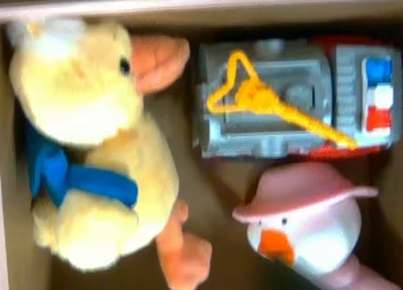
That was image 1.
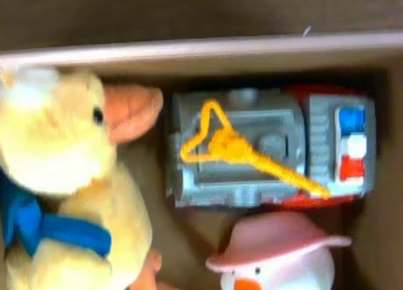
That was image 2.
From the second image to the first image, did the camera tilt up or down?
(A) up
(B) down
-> (B)
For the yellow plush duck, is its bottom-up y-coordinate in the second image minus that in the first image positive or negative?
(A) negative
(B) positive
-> (A)
